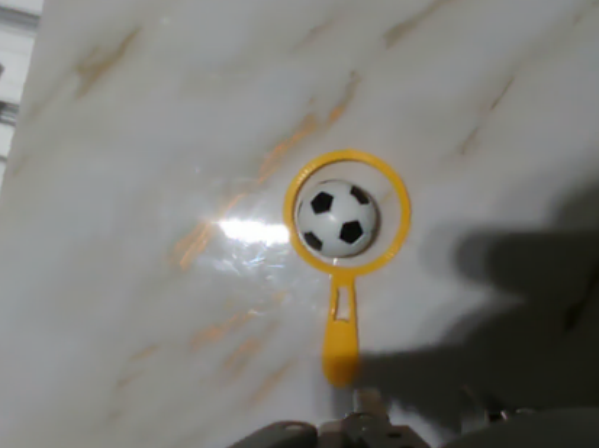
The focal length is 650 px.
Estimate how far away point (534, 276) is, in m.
0.307
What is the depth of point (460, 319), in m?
0.308
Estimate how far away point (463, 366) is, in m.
0.308
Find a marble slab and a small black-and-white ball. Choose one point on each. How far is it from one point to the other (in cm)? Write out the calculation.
Marble slab: at (125, 163), depth ~ 31.9 cm
Small black-and-white ball: at (340, 216), depth ~ 27.8 cm
Gap in the image plane ~ 10.6 cm
Depth gap = 31.9 - 27.8 = 4.1 cm
Straight-line distance = sqrt(gap in the image plane**2 + depth gap**2) = sqrt(10.6**2 + 4.1**2) = 11.4 cm
